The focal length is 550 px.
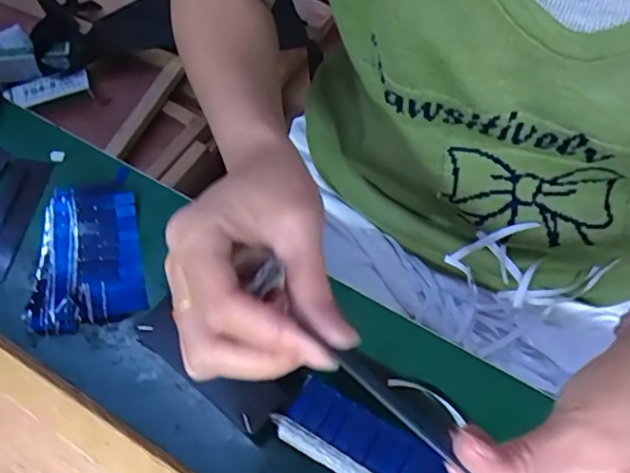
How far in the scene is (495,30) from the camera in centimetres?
28.7

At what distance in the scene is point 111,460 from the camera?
0.810ft

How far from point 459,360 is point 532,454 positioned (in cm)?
13.3

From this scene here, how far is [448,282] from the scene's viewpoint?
0.437 meters

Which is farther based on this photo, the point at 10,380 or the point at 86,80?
the point at 86,80

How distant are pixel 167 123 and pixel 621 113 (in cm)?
52.6

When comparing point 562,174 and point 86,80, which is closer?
point 562,174

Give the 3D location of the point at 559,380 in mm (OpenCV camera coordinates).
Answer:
(174, 103, 408)

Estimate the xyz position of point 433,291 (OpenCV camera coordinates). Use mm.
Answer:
(90, 42, 434)

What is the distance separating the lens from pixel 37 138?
38.5 centimetres

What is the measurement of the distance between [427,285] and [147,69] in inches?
18.11

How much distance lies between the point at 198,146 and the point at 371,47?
14.26 inches

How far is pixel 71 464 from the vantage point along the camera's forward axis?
259mm

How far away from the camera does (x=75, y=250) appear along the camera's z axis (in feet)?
1.150

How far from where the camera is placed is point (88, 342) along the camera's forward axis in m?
0.336

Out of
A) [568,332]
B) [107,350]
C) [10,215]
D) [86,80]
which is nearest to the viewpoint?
[107,350]

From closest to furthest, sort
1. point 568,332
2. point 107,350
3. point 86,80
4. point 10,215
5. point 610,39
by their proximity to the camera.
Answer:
1. point 610,39
2. point 107,350
3. point 10,215
4. point 568,332
5. point 86,80

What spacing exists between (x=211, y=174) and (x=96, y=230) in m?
0.330

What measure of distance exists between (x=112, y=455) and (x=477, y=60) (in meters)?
0.263

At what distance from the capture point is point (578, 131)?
11.58 inches

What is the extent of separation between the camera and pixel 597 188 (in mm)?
355

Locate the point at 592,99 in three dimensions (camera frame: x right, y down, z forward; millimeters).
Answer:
(133, -66, 277)

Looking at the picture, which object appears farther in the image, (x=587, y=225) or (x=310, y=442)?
(x=587, y=225)
